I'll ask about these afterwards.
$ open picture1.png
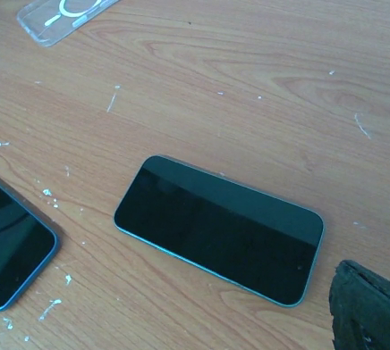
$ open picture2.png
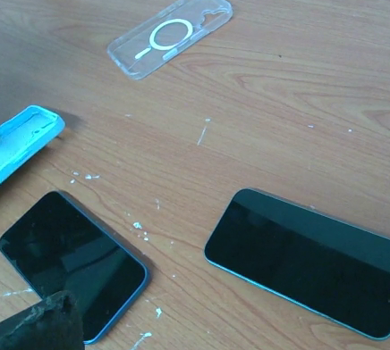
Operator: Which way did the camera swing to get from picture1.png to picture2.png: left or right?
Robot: left
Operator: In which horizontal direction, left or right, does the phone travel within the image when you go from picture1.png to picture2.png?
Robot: right
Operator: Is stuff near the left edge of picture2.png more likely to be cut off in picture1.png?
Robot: yes
